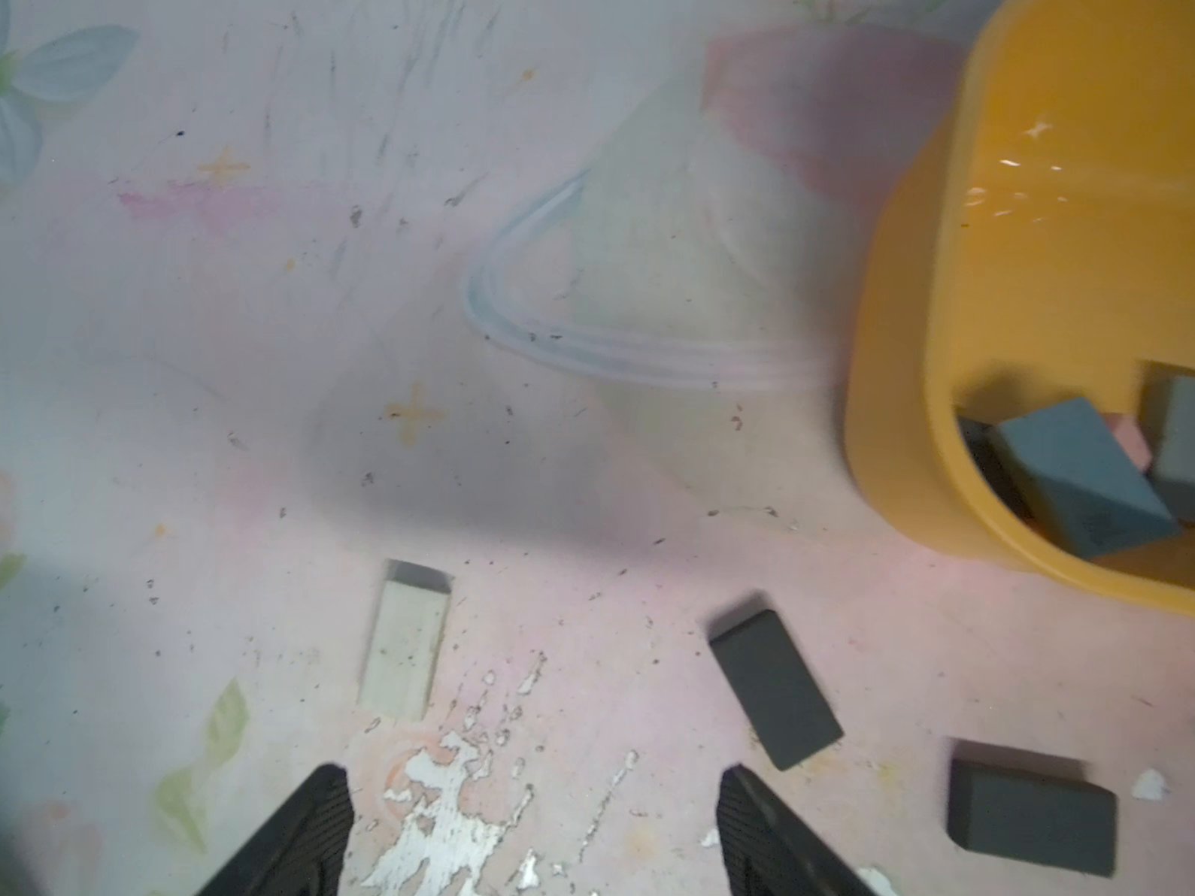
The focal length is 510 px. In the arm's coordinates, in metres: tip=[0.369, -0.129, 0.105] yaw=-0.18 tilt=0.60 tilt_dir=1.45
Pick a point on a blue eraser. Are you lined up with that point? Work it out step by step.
Blue eraser: pixel (1101, 512)
Going straight down, the gripper lands at: (550, 651)
Error right in the image ≈ 0.163 m
Error up in the image ≈ 0.046 m
Image right, in the arm's axes = (cos(yaw), sin(yaw)) = (cos(-0.18), sin(-0.18)) = (0.984, -0.179)
Image up, in the arm's axes = (-sin(yaw), cos(yaw)) = (0.179, 0.984)
Move = error right · image right + error up · image up = 0.163 · (0.984, -0.179) + 0.046 · (0.179, 0.984) = (0.169, 0.016) m
Target = tip + move = (0.369, -0.129) + (0.169, 0.016) = (0.538, -0.113) m
Distance to move = √(0.169² + 0.016²) = 0.170 m
Lined up (within 0.02 m)? 0.170 ≥ 0.02, so no
